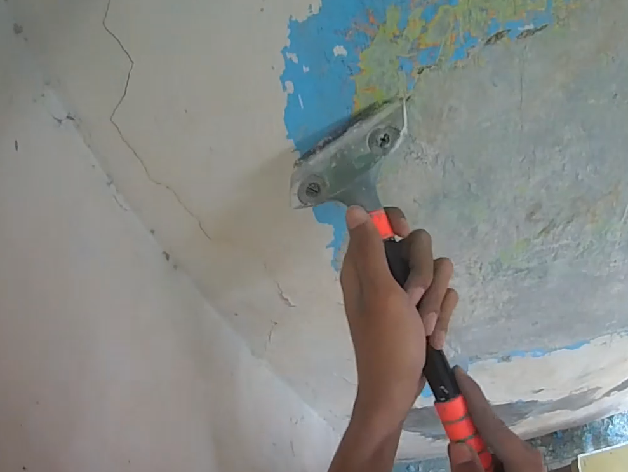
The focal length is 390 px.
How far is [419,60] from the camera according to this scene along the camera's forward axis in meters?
0.241

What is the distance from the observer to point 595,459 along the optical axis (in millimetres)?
809

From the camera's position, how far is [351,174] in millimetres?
264

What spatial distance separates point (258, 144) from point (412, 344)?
7.33 inches

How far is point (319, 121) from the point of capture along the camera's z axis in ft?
0.925

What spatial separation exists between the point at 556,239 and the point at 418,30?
280 millimetres

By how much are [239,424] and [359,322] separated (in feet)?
1.145

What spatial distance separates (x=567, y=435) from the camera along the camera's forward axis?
48.16 inches

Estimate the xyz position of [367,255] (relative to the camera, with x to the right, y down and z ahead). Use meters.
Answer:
(0.033, 0.012, 0.240)

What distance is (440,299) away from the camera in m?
0.248

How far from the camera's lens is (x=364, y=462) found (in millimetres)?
256

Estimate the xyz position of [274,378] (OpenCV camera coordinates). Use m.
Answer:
(-0.073, 0.242, 0.642)

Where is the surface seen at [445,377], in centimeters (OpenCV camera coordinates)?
(8.7, 9.5, 24.0)

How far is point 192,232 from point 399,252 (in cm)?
20.9

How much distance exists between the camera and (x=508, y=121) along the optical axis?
27.0 cm

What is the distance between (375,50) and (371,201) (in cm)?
10.5

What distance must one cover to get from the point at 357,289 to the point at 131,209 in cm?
23.5

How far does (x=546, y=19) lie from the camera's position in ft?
0.665
